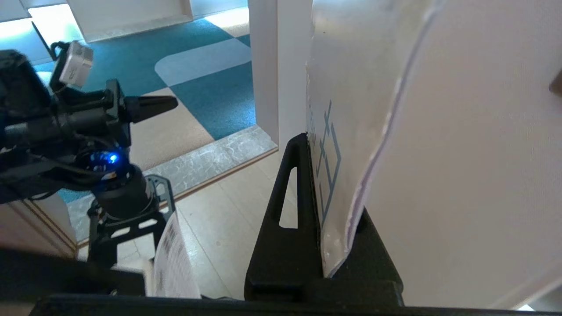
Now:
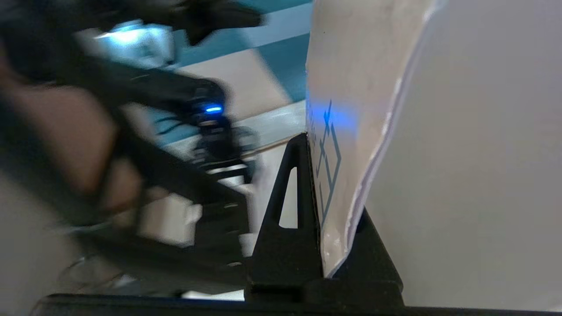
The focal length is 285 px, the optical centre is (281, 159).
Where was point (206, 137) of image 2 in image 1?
[104, 194]
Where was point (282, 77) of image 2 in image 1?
[201, 115]
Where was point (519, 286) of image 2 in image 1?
[451, 301]
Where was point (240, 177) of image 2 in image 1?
[150, 235]
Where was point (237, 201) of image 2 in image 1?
[117, 289]
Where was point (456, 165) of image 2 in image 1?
[377, 187]
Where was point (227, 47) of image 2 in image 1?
[138, 88]
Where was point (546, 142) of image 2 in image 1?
[448, 158]
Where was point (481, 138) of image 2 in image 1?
[393, 159]
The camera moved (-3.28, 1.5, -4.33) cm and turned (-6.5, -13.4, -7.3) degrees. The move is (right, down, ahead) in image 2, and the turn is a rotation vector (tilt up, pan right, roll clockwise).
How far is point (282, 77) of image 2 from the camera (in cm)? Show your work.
In image 1: (201, 115)
Lens distortion: small
Corrected for the turn = (201, 115) rotated by (6.5, 13.4, 7.3) degrees = (277, 78)
Shift in x = 277 - 282 = -5 px, too small to triangulate
Depth by eye ≈ 171.4 cm
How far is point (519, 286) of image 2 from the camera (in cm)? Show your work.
In image 1: (451, 301)
Lens distortion: small
Corrected for the turn = (451, 301) rotated by (6.5, 13.4, 7.3) degrees = (522, 311)
Shift in y = 311 - 286 = 25 px
Pixels from centre = 311 - 159 = 152 px
Depth = (focal length × move down - pixels from centre × move ahead) / shift = (285 × 1.5 - 152 × (-4.33)) / 25 = (427.5 - (-658.16)) / 25 = 1085.66 / 25 = 43.4 cm
